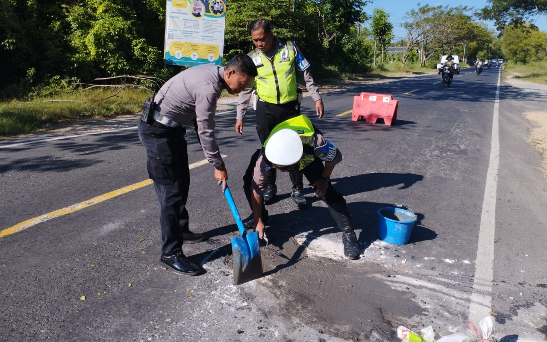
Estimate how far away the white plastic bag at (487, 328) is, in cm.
245.5
